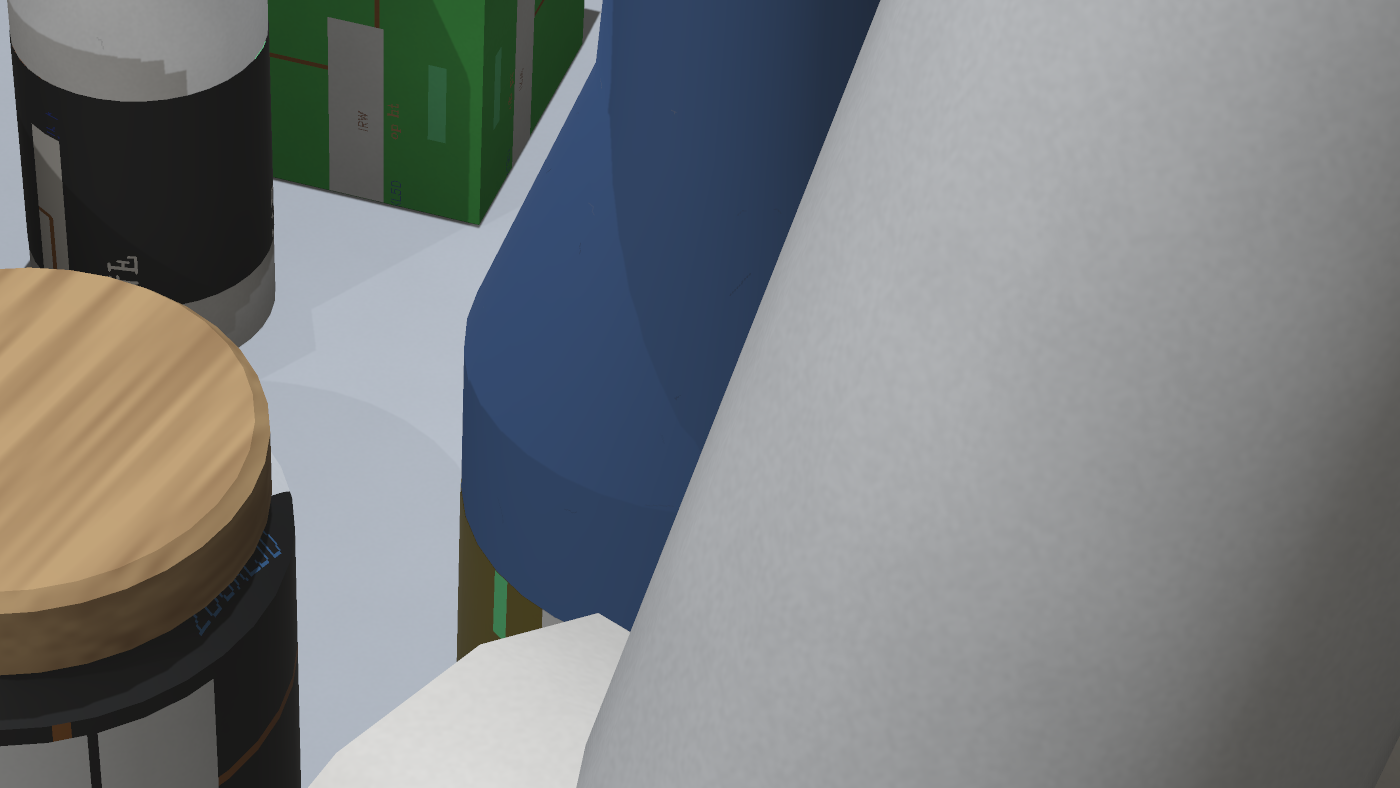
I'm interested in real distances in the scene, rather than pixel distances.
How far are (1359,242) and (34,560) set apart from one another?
0.248 meters

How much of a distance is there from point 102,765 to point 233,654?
22 mm

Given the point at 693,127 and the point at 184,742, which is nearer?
the point at 693,127

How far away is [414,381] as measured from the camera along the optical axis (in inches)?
23.70

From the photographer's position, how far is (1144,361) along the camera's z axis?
0.216m

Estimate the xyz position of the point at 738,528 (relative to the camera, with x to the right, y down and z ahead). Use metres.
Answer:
(0.003, 0.010, 0.237)

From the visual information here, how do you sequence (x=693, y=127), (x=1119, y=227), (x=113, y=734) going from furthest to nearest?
(x=113, y=734) > (x=693, y=127) > (x=1119, y=227)

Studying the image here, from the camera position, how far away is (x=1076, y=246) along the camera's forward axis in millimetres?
216

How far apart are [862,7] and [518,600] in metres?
0.088

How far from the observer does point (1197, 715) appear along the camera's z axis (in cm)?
22.5

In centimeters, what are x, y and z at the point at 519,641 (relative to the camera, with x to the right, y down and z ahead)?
(-1.5, 2.0, 27.3)

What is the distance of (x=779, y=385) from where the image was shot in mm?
235

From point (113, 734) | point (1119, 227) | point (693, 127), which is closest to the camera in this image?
point (1119, 227)

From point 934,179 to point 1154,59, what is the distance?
0.019 metres

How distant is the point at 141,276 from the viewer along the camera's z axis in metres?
0.585

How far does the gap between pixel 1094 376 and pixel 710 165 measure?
0.149m

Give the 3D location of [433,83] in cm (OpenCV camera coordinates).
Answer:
(-5.0, -5.8, 61.8)

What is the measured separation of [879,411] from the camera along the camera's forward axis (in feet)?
0.741

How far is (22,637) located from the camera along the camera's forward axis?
0.421 meters

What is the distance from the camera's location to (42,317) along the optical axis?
45.9 centimetres

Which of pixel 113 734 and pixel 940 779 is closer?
pixel 940 779

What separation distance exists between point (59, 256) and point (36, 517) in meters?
0.166

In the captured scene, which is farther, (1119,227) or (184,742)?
(184,742)
